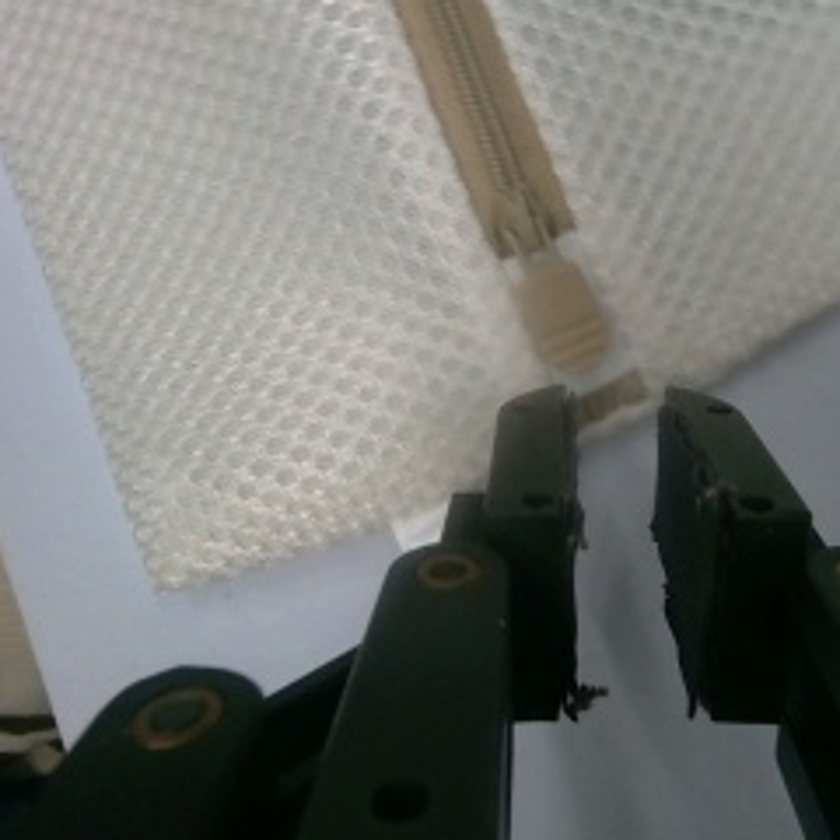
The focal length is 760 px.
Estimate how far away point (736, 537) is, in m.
0.073
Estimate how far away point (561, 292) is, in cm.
13.4
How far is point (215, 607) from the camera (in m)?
0.134
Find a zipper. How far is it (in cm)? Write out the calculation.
Location: (516, 190)
Endpoints: (481, 217), (558, 185)
Span in the image = √((558 - 481)² + (217 - 185)²) = 83 px
Physical span ≈ 1.5 cm
Depth = focal length · physical span / span in the image = 760 · 1.5 / 83 = 13.7 cm
